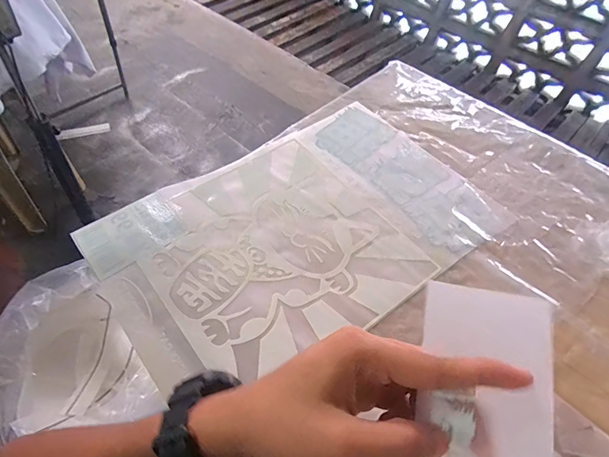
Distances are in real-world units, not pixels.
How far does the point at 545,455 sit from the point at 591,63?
252.5cm

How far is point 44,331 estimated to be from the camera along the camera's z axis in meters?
0.709

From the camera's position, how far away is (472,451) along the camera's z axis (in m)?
0.185

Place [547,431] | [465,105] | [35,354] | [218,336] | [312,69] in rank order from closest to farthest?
[547,431], [218,336], [465,105], [35,354], [312,69]

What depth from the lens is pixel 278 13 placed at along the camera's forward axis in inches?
102.56

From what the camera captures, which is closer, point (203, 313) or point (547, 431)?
point (547, 431)

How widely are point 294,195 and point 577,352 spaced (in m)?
0.313

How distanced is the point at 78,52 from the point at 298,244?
100.8 cm

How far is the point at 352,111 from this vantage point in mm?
545

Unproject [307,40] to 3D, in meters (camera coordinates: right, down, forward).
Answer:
(0.008, -1.181, 2.452)

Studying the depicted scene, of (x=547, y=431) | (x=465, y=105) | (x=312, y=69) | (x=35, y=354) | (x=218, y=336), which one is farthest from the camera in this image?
(x=312, y=69)

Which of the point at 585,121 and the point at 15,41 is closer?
the point at 15,41

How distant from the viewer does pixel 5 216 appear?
4.212 ft

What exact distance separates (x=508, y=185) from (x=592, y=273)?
13.7 cm

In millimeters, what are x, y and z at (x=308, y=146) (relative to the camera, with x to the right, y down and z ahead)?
(4, -104, 492)

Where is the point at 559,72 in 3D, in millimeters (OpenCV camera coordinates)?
(1372, -834, 2175)

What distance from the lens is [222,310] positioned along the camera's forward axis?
1.098ft

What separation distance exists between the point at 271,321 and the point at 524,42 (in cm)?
250.7

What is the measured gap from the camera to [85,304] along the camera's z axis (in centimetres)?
76.8

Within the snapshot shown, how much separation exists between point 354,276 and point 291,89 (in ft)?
6.109

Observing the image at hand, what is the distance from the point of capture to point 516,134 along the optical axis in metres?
0.557

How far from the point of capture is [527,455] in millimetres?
178

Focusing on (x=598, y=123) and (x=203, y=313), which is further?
(x=598, y=123)
